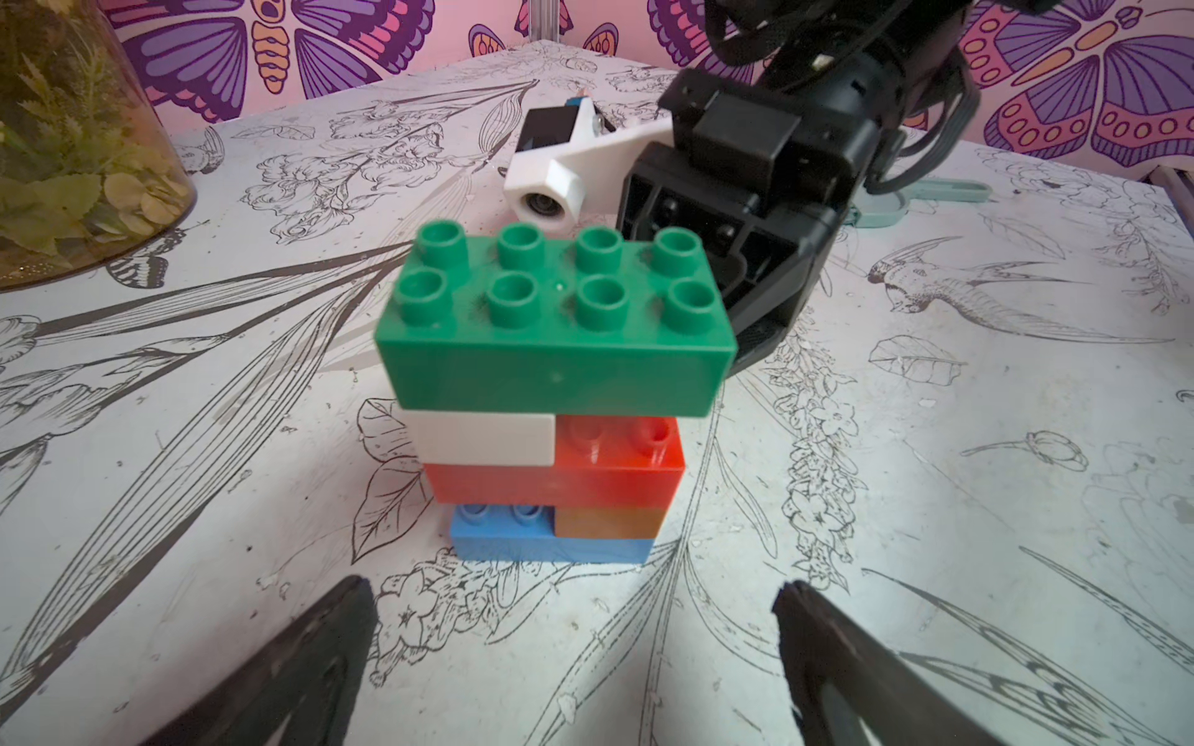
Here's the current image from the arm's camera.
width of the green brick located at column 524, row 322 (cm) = 3.4
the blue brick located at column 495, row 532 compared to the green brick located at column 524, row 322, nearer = green brick
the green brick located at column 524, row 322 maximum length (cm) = 6.2
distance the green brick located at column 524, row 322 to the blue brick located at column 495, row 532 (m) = 0.076
